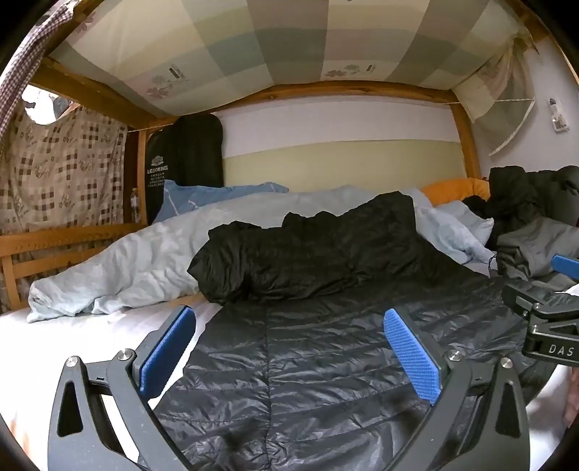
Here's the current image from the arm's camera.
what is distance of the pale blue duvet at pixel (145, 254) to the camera The pale blue duvet at pixel (145, 254) sits 602 millimetres from the camera.
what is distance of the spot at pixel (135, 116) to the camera The spot at pixel (135, 116) sits 922 millimetres from the camera.
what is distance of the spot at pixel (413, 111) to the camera The spot at pixel (413, 111) sits 1002 millimetres from the camera.
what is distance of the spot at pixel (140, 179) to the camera The spot at pixel (140, 179) sits 1095 millimetres from the camera.
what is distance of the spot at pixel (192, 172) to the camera The spot at pixel (192, 172) sits 1080 millimetres from the camera.
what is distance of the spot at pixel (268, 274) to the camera The spot at pixel (268, 274) sits 473 millimetres from the camera.
